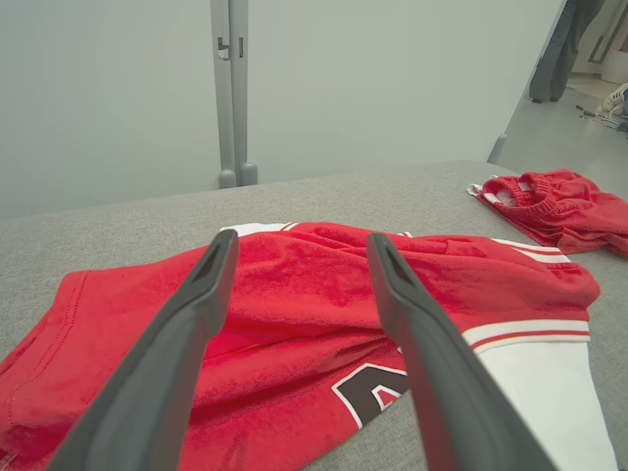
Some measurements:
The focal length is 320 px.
The garment seen at (293, 301) lies at a distance from the spot at pixel (108, 141) of about 54.0 centimeters.
Measured from the camera, the spot at pixel (362, 437) is 18.4 centimeters away.
Depth-wise, the spot at pixel (108, 141) exceeds the spot at pixel (210, 314) by 46.2 centimeters.
Measured from the camera, the garment seen at (293, 301) is 19.7 centimeters away.
Between the spot at pixel (570, 448) and the spot at pixel (509, 342), the one closer to the camera is the spot at pixel (570, 448).
